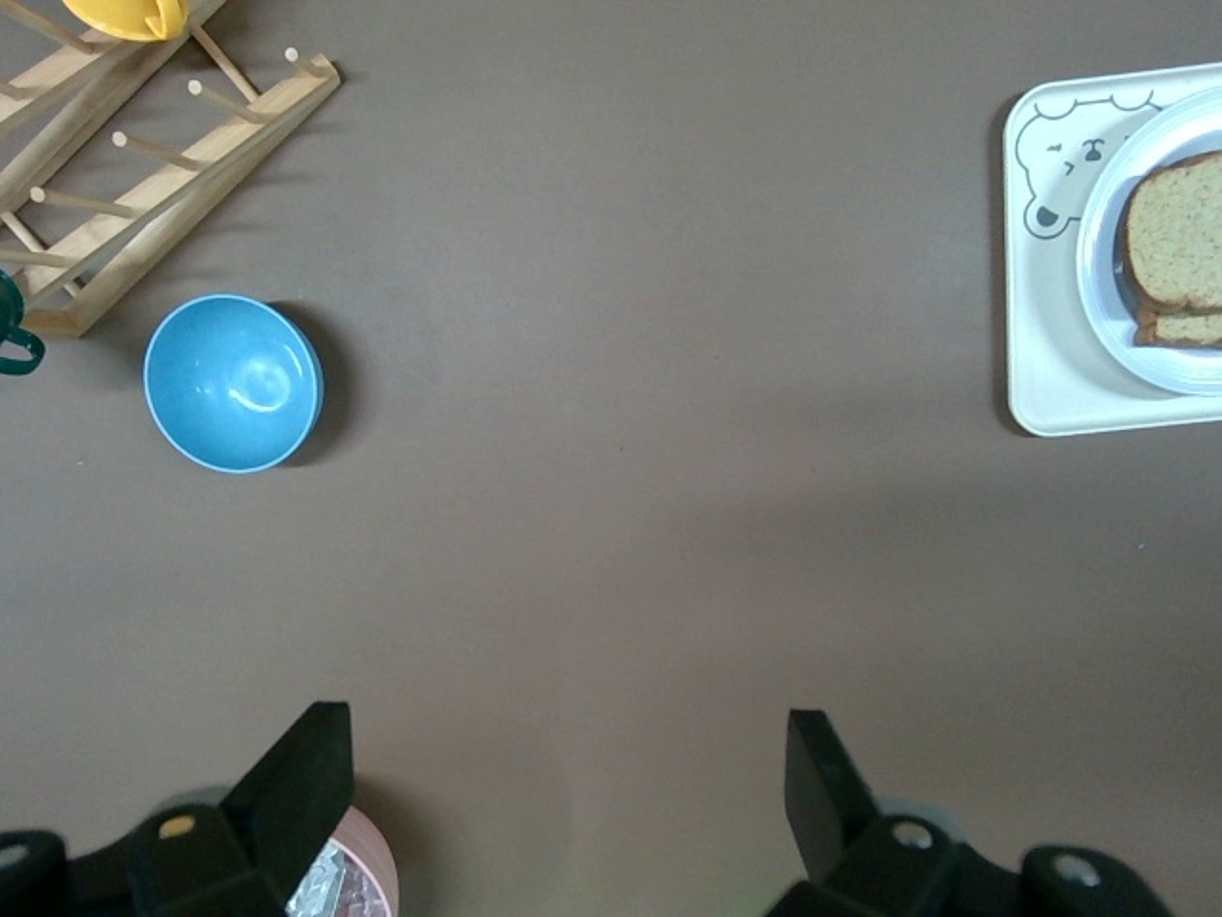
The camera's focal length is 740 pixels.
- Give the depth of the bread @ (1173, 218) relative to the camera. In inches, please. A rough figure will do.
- 20 inches
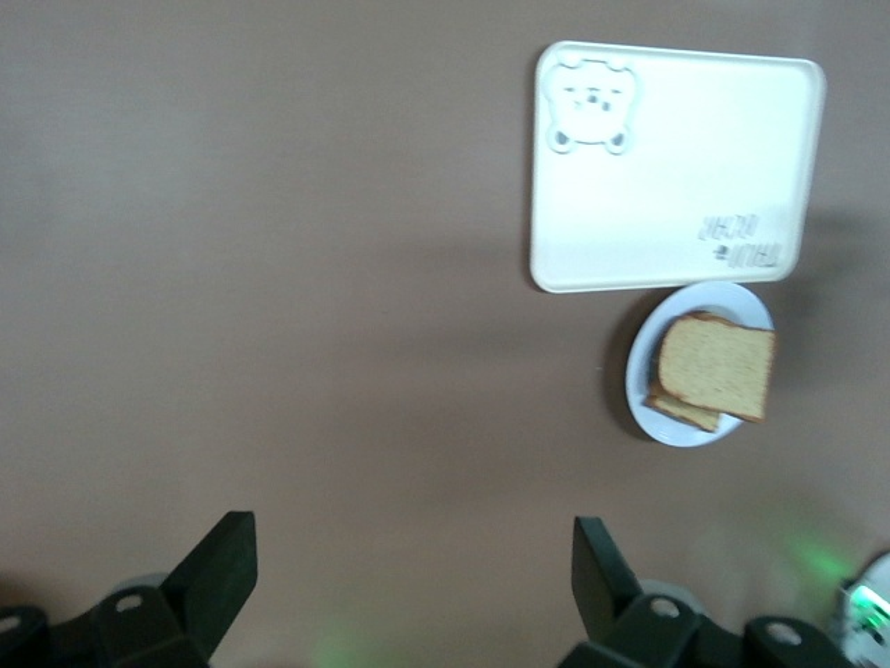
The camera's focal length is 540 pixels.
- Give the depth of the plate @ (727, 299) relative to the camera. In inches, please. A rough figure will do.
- 26 inches
